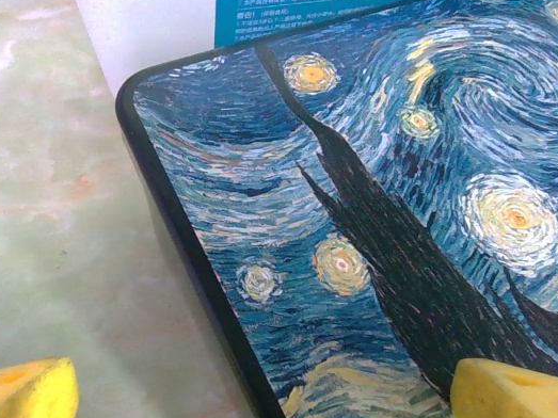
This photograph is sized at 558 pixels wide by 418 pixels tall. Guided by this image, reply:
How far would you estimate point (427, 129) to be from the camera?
0.422 ft

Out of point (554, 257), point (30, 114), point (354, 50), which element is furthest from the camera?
point (30, 114)

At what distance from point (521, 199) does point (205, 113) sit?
93 millimetres

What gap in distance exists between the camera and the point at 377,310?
0.100 m

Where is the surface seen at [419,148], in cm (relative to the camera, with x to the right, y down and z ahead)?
(4.1, -1.7, 12.5)

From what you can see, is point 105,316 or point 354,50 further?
point 105,316

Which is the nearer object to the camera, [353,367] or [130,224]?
[353,367]

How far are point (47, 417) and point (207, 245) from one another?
1.92 inches

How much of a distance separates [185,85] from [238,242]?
5.2 centimetres

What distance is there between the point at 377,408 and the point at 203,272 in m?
0.049

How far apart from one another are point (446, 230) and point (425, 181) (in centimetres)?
1.5

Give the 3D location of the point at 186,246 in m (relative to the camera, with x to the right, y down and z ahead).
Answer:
(-0.023, 0.009, 0.101)

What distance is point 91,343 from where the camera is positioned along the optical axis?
0.164 m

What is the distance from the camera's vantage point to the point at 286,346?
9.3cm

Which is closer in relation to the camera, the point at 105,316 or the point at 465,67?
the point at 465,67

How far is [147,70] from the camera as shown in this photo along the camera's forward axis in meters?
0.124

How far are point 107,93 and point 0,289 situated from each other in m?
0.112

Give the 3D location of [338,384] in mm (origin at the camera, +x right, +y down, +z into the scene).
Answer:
(13, 39, 91)

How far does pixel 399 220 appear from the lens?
4.43 inches

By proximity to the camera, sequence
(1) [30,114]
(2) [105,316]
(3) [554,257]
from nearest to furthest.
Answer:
(3) [554,257], (2) [105,316], (1) [30,114]

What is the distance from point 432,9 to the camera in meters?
0.156

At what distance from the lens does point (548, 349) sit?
0.336 feet

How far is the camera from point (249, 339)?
0.093 m
